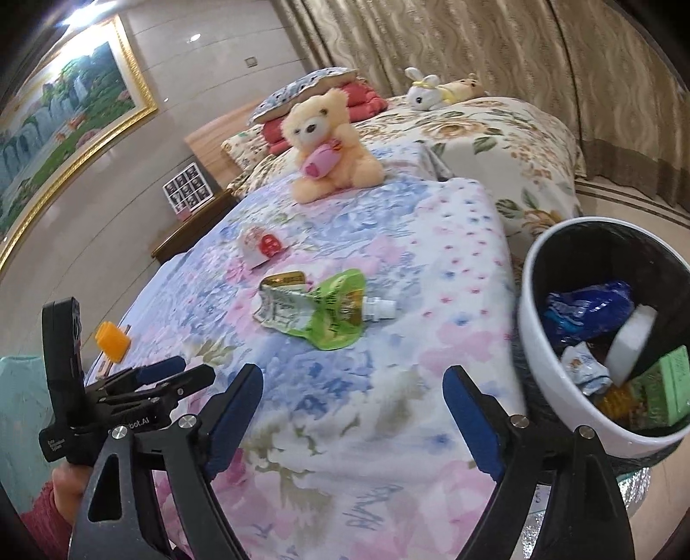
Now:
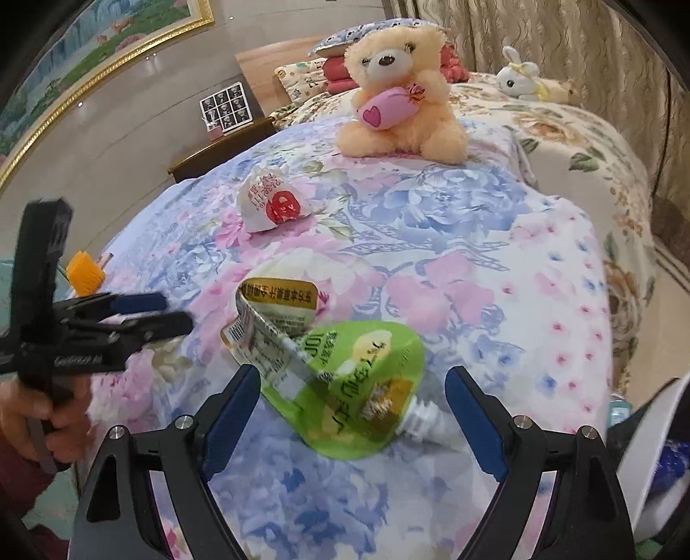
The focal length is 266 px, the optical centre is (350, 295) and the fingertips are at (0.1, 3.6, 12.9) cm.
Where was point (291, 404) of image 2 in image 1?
[305, 331]
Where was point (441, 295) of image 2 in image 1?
[374, 258]
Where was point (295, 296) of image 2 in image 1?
[293, 279]
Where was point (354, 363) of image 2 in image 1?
[331, 291]
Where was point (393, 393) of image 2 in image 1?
[354, 298]
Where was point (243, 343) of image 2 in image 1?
[268, 317]
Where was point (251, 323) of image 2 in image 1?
[271, 301]
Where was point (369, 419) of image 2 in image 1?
[348, 318]
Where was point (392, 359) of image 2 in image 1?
[348, 282]
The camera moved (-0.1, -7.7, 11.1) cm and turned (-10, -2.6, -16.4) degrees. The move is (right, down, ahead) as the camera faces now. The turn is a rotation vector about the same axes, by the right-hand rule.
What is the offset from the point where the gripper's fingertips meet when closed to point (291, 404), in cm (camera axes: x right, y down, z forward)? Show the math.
Same point in image 1: (305, 331)
Lens distortion: small
With the camera's turn undone = (305, 331) rotated by (10, 2.6, 16.4) degrees = (316, 273)
Parallax in y = 273 - 404 = -131 px
Pixels from centre = 273 - 295 = -22 px
Depth = (focal length * move down - pixels from centre * move ahead) / parallax = (266 * (-7.7) - (-22) * 11.1) / (-131) = (-2048.2 - (-244.2)) / (-131) = -1804 / (-131) = 13.8 cm
Right of the camera ~ -3.3 cm
Down from the camera ~ 6.1 cm
Offset = (right, down, depth) - fingertips = (-3.3, 6.1, 13.8) - (0.1, 3.6, 12.9) = (-3.4, 2.5, 0.9) cm
Would the fingertips close on that exact spot? no
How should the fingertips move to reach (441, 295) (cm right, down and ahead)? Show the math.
Same point in image 1: (374, 258)
Lens distortion: small
With the camera's turn undone = (374, 258) rotated by (10, 2.6, 16.4) degrees = (404, 220)
Parallax in y = 220 - 295 = -75 px
Pixels from centre = 220 - 295 = -75 px
Depth = (focal length * move down - pixels from centre * move ahead) / parallax = (266 * (-7.7) - (-75) * 11.1) / (-75) = (-2048.2 - (-832.5)) / (-75) = -1215.7 / (-75) = 16.2 cm
Right of the camera ~ 5.8 cm
Down from the camera ~ 0.0 cm
Offset = (right, down, depth) - fingertips = (5.8, 0.0, 16.2) - (0.1, 3.6, 12.9) = (5.7, -3.6, 3.3) cm
Would the fingertips close on that exact spot? no
